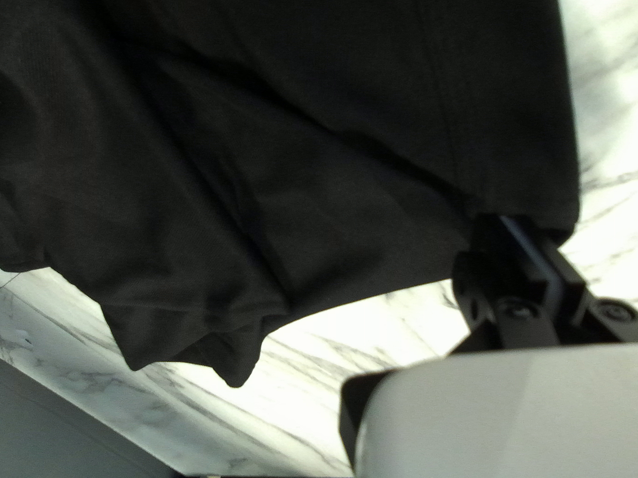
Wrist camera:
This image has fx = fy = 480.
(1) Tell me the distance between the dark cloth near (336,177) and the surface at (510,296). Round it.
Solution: 8 cm.
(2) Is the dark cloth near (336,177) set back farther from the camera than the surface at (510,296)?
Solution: Yes.
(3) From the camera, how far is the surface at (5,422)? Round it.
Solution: 47 cm.
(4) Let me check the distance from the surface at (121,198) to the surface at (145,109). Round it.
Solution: 5 cm.
